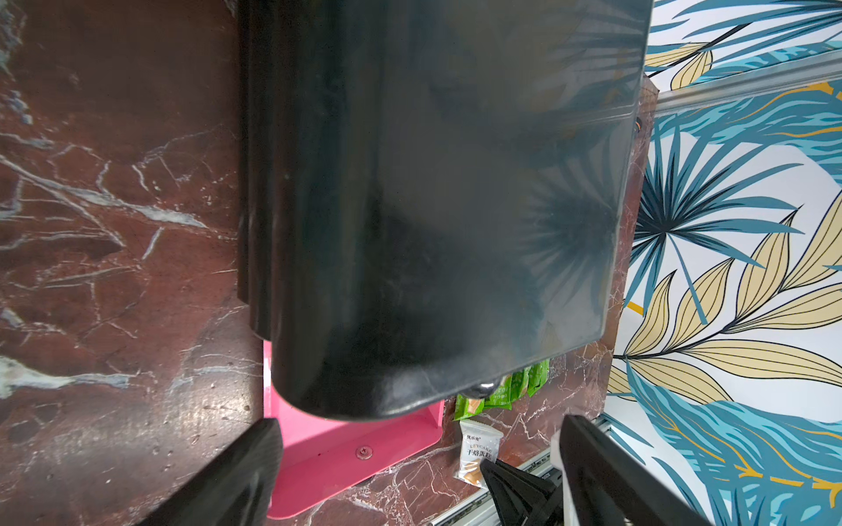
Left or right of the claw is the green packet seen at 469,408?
Right.
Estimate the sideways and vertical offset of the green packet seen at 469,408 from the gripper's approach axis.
6.4 cm to the right; 24.0 cm down.
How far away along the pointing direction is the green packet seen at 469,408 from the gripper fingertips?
19.6 cm.
